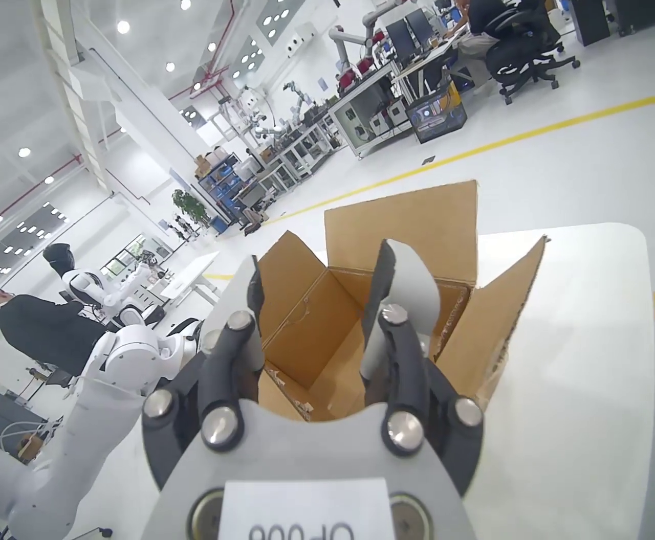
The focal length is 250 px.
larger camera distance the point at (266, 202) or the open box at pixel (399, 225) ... The point at (266, 202)
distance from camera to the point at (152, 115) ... 18.2 feet
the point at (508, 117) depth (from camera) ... 6.5 feet
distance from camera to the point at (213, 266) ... 15.1 feet
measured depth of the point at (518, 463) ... 0.8 feet
